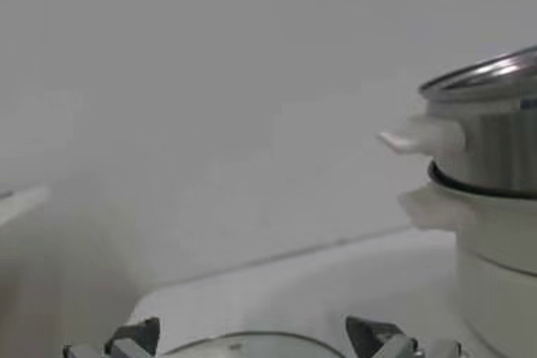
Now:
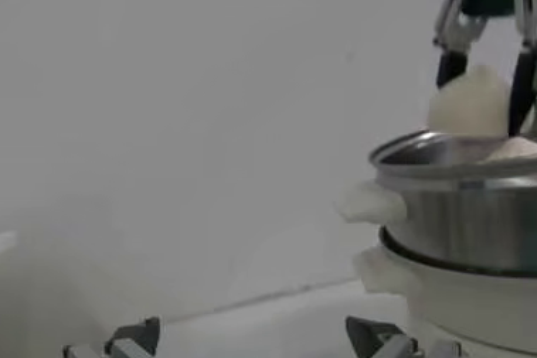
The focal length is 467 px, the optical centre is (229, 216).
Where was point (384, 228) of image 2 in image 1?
[434, 164]
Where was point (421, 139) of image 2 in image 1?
[476, 73]
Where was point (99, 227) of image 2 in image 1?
[131, 181]
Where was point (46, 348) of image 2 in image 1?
[81, 304]
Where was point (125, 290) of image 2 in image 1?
[157, 245]
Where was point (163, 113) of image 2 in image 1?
[193, 62]
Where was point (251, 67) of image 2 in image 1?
[284, 9]
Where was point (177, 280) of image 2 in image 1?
[210, 235]
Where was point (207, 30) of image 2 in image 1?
out of view
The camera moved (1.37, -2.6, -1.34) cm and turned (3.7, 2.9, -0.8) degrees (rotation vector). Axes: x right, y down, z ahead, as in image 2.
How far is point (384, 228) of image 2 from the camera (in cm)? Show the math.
In image 1: (434, 164)
Lens distortion: small
With the camera's turn undone = (434, 164) rotated by (-3.7, -2.9, 0.8) degrees = (406, 198)
Shift in y = 198 - 228 = -30 px
Pixels from centre = 198 - 216 = -18 px
Depth = (focal length * move down - pixels from centre * move ahead) / shift = (467 * (-2.6) - (-18) * (-1.34)) / (-30) = (-1214.2 - 24.12) / (-30) = -1238.32 / (-30) = 41.3 cm
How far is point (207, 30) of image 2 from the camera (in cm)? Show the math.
In image 1: out of view, so can't triangulate
Depth by eye ≈ 65.0 cm
